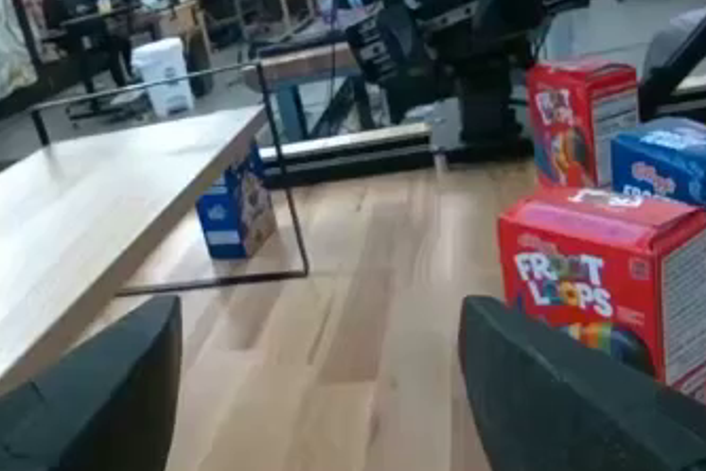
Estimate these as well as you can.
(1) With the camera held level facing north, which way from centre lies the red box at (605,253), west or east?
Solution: east
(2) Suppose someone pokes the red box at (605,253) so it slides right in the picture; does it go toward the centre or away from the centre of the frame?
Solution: away from the centre
